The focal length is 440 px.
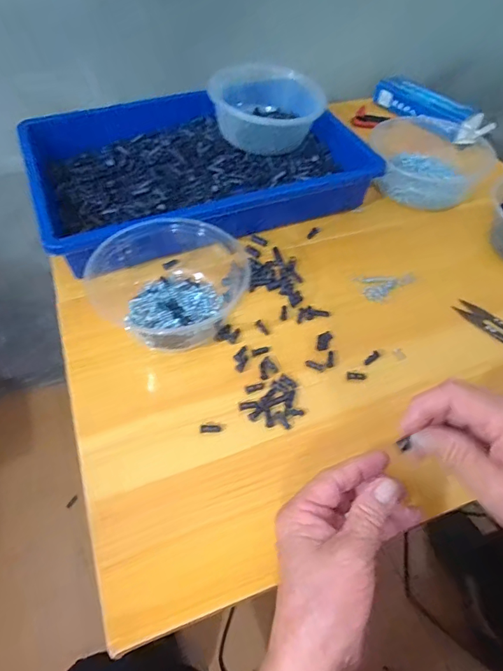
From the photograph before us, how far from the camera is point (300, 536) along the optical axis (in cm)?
25.4

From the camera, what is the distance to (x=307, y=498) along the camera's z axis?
271 mm

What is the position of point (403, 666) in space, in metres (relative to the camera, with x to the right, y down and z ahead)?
(0.236, 0.513, 0.688)

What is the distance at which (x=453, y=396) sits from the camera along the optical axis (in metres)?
0.25

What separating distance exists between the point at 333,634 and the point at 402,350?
0.800 feet

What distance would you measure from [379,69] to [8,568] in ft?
4.51

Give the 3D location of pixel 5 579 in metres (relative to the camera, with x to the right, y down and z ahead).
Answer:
(-0.407, 0.404, 0.733)

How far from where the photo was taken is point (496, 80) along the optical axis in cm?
95.4

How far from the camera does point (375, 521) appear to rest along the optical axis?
0.837 feet

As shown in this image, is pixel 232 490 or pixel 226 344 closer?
pixel 232 490

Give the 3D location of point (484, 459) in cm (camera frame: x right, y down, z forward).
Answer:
(12.7, 6.7, 24.2)

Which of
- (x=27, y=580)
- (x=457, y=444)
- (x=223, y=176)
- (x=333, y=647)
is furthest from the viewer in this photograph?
(x=27, y=580)

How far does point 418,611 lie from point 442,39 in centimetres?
115.3

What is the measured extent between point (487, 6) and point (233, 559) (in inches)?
42.94

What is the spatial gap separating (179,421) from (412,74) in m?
1.12

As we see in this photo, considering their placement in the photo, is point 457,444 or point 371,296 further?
point 371,296

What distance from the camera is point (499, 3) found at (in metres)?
0.85

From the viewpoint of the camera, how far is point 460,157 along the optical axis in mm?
637

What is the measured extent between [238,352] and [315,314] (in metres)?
0.09

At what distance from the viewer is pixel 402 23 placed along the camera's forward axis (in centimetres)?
104.0

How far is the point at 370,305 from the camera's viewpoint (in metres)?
0.43

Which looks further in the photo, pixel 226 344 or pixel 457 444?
pixel 226 344

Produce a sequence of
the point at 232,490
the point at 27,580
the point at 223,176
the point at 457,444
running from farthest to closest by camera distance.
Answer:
1. the point at 27,580
2. the point at 223,176
3. the point at 232,490
4. the point at 457,444
